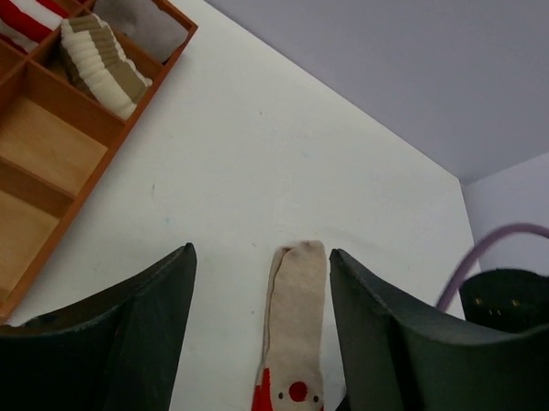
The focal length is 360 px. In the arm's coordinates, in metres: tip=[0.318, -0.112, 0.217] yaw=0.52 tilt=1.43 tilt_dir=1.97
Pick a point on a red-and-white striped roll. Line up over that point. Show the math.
Red-and-white striped roll: pixel (21, 16)
Going straight down, the gripper lands at: (107, 327)
Error right in the image ≈ -0.134 m
Error up in the image ≈ 0.222 m
Image right, in the arm's axes = (cos(yaw), sin(yaw)) = (cos(0.52), sin(0.52)) = (0.868, 0.497)
Image up, in the arm's axes = (-sin(yaw), cos(yaw)) = (-0.497, 0.868)
Move = error right × image right + error up × image up = -0.134 × (0.868, 0.497) + 0.222 × (-0.497, 0.868) = (-0.227, 0.126) m
Goal = tip + move = (0.318, -0.112) + (-0.227, 0.126) = (0.091, 0.014) m
Length of the move = √((-0.227)² + 0.126²) = 0.260 m
Lined up before the move (within 0.02 m)? 0.260 ≥ 0.02, so no
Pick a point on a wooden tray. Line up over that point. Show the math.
Wooden tray: pixel (51, 140)
Going straight down, the gripper lands at: (107, 327)
Error right in the image ≈ -0.082 m
Error up in the image ≈ 0.144 m
Image right, in the arm's axes = (cos(yaw), sin(yaw)) = (cos(0.52), sin(0.52)) = (0.868, 0.497)
Image up, in the arm's axes = (-sin(yaw), cos(yaw)) = (-0.497, 0.868)
Move = error right × image right + error up × image up = -0.082 × (0.868, 0.497) + 0.144 × (-0.497, 0.868) = (-0.143, 0.084) m
Goal = tip + move = (0.318, -0.112) + (-0.143, 0.084) = (0.175, -0.028) m
Length of the move = √((-0.143)² + 0.084²) = 0.166 m
Lined up before the move (within 0.02 m)? 0.166 ≥ 0.02, so no
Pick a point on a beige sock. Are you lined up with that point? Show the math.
Beige sock: pixel (288, 393)
Going straight down, the gripper lands at: (107, 327)
Error right in the image ≈ 0.182 m
Error up in the image ≈ -0.041 m
Image right, in the arm's axes = (cos(yaw), sin(yaw)) = (cos(0.52), sin(0.52)) = (0.868, 0.497)
Image up, in the arm's axes = (-sin(yaw), cos(yaw)) = (-0.497, 0.868)
Move = error right × image right + error up × image up = 0.182 × (0.868, 0.497) + (-0.041) × (-0.497, 0.868) = (0.178, 0.055) m
Goal = tip + move = (0.318, -0.112) + (0.178, 0.055) = (0.496, -0.057) m
Length of the move = √(0.178² + 0.055²) = 0.186 m
Lined up (within 0.02 m)? 0.186 ≥ 0.02, so no
